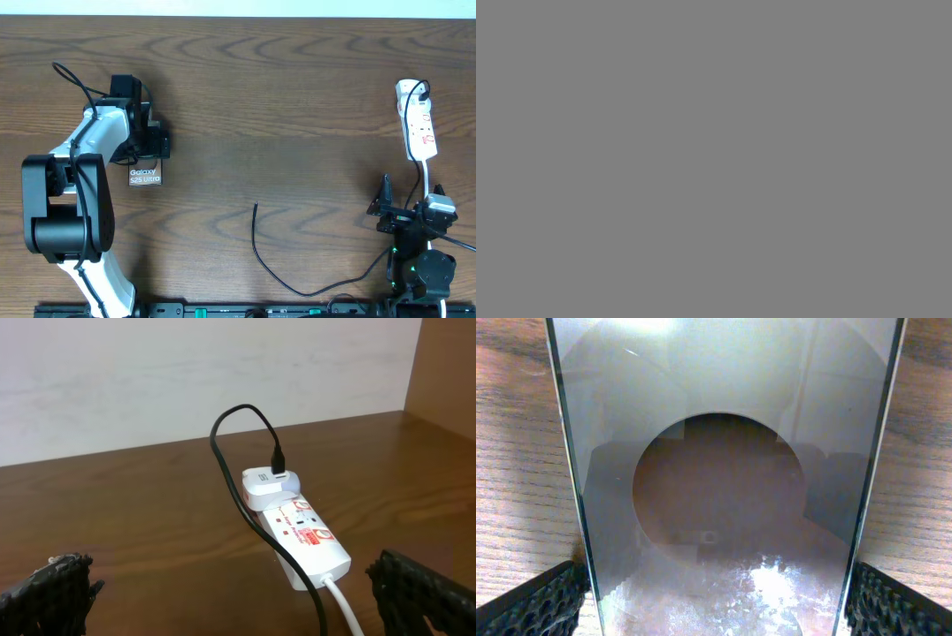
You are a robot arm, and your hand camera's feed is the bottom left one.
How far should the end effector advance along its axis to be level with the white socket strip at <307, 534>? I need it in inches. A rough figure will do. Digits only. 7
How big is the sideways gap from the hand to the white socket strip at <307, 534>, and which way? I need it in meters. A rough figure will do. right by 0.09
